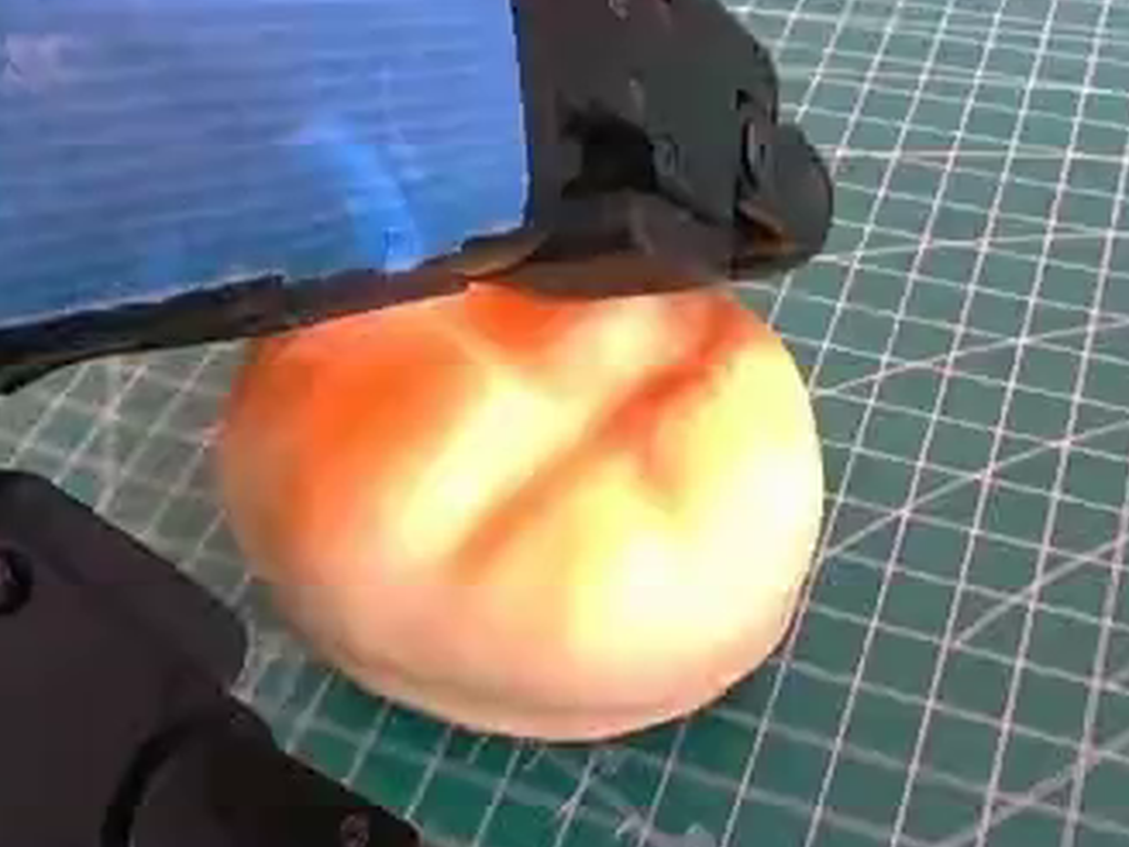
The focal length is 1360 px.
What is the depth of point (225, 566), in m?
0.201
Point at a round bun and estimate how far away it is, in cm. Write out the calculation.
Position in the image: (535, 511)
Edges: (220, 504), (819, 522)
Size in the image = sqrt((819 - 220)^2 + (522 - 504)^2) = 599 px
Actual size ≈ 7.4 cm
Depth = focal length * actual size / size in the image = 1360 * 7.4 / 599 = 16.8 cm
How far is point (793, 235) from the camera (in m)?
0.138
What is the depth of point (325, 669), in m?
0.188
